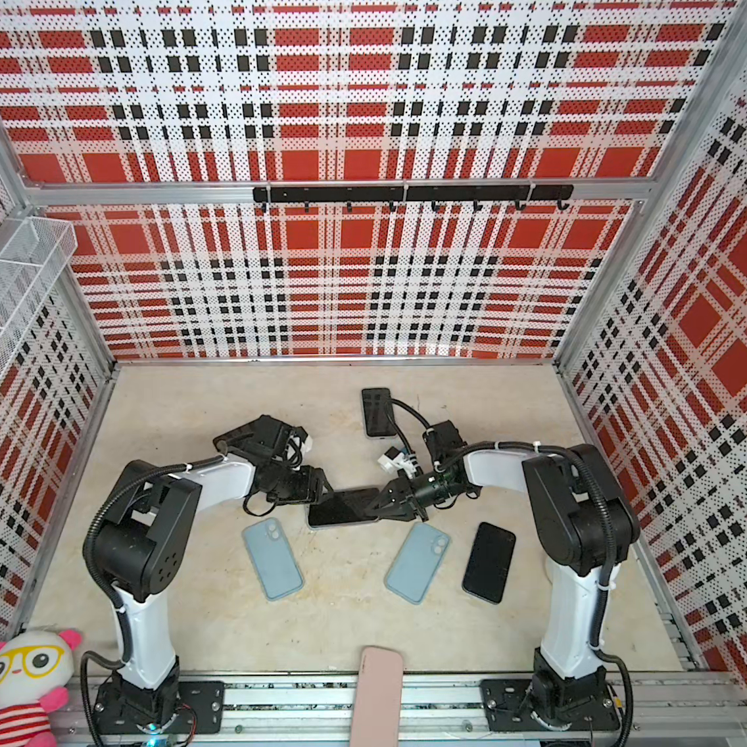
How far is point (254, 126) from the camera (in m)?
0.840
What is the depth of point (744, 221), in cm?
74.7
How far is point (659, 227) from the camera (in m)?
0.933
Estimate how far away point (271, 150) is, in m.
0.870
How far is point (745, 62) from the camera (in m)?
0.742
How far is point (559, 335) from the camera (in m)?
1.213
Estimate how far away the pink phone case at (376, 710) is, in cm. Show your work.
True span ≈ 7.6 cm
Edges: (351, 708), (401, 712)
Span in the image = √((401 − 351)² + (712 − 708)²) = 50 px
Focal length ≈ 480 px
Depth = focal length × true span ÷ span in the image = 480 × 7.6 ÷ 50 = 73.0 cm
